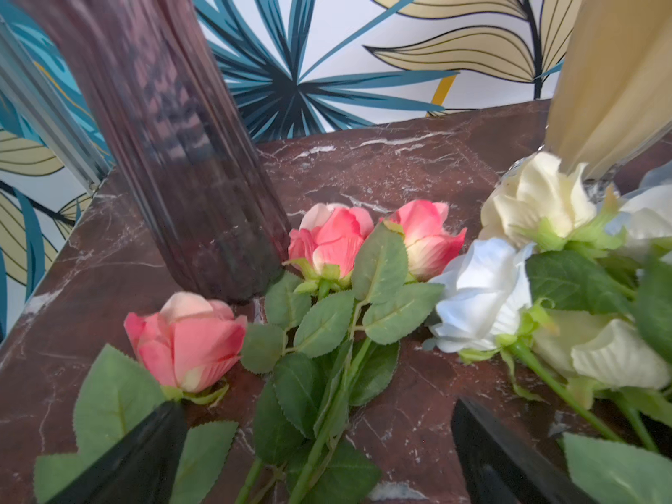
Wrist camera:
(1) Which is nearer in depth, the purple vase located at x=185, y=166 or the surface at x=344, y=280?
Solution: the purple vase located at x=185, y=166
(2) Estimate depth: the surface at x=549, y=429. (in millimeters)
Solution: ~172 millimeters
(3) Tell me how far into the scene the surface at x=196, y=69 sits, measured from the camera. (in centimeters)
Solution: ~13.1 centimeters
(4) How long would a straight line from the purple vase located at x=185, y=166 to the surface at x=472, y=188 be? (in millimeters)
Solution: ~272 millimeters
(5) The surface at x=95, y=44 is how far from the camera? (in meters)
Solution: ~0.104 meters
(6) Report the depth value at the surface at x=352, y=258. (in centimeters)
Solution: ~21.1 centimeters
